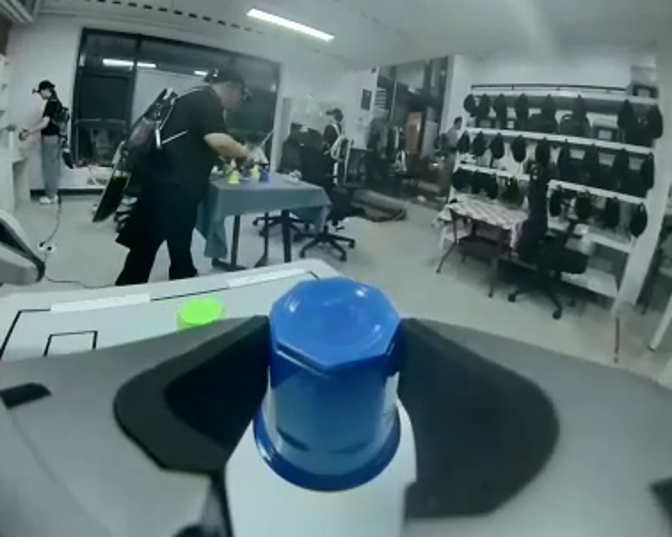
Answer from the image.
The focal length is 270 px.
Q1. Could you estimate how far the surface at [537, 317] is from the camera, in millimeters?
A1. 1869

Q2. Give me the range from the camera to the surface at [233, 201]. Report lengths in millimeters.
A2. 1377

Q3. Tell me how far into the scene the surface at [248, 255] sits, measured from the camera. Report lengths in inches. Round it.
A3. 92

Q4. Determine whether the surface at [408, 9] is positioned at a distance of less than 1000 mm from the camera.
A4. Nope.

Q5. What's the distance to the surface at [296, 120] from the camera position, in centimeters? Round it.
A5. 426

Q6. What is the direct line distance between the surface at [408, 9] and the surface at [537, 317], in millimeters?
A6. 3637

